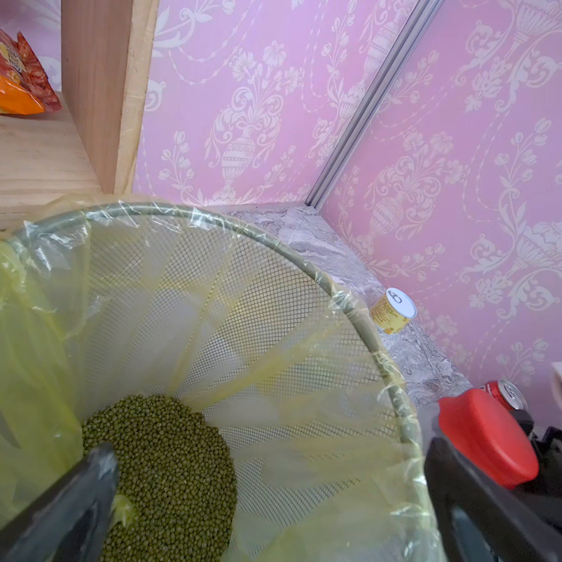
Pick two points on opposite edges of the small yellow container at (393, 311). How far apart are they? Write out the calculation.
Actual size: about 7.1 cm
Edges: (380, 299), (405, 324)
Size in pixels = sqrt((405 - 380)^2 + (324 - 299)^2) = 35 px
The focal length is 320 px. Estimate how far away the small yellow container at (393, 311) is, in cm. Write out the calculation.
Depth = focal length * actual size / size in pixels = 320 * 7.1 / 35 = 64.9 cm
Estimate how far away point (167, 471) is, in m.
0.322
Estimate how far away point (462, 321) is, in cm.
73.2
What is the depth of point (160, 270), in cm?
23.1
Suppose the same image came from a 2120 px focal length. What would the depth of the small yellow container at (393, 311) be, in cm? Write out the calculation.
Depth = focal length * actual size / size in pixels = 2120 * 7.1 / 35 = 430.1 cm
